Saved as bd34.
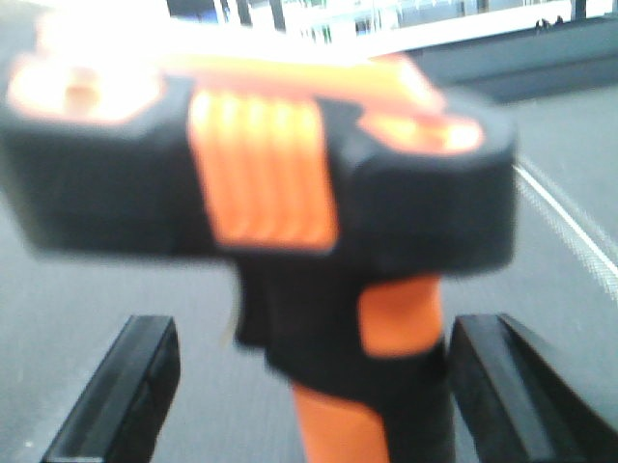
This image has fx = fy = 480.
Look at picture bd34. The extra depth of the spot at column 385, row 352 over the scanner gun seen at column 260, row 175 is 26 millimetres.
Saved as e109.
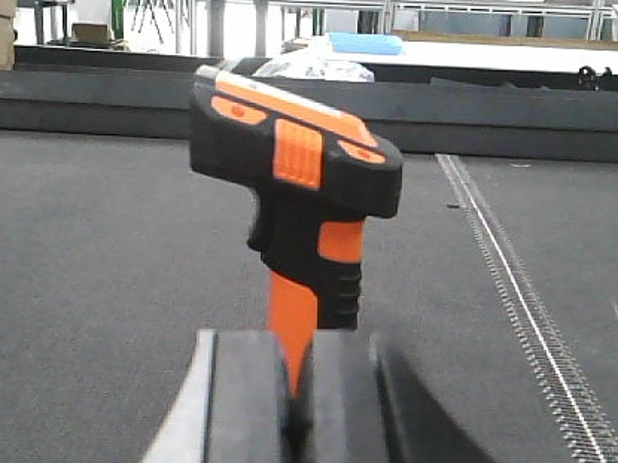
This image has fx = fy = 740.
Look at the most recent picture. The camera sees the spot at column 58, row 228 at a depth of 644 millimetres.
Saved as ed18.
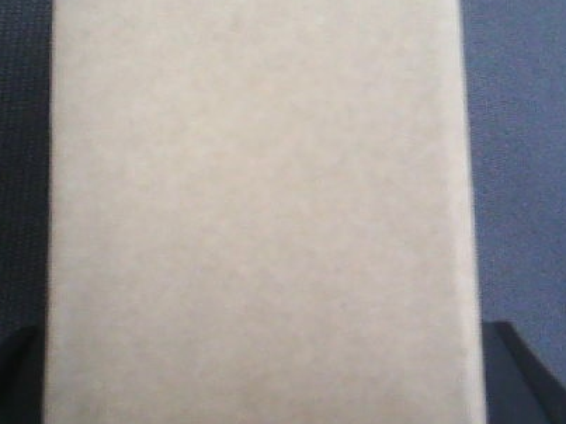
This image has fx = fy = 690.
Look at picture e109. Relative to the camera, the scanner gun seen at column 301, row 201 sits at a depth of 330 millimetres.
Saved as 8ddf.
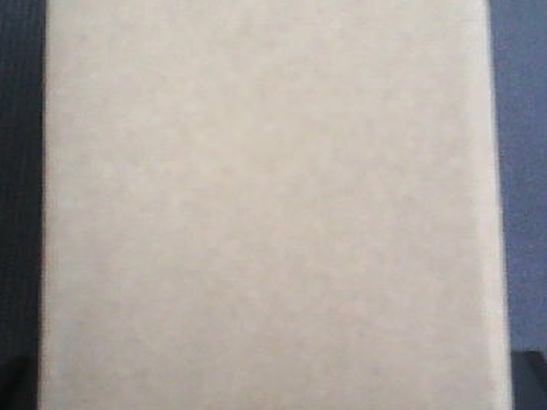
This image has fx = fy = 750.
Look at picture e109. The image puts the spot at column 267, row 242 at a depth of 351 millimetres.
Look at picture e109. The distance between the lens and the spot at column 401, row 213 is 724 millimetres.
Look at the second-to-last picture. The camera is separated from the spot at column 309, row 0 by 81 millimetres.
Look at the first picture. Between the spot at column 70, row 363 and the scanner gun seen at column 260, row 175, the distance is 301 millimetres.
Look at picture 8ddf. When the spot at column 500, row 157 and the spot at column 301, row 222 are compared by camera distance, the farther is the spot at column 500, row 157.
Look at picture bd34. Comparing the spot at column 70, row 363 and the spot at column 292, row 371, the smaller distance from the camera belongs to the spot at column 292, row 371.
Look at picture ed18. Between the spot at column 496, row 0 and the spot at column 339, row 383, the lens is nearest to the spot at column 339, row 383.
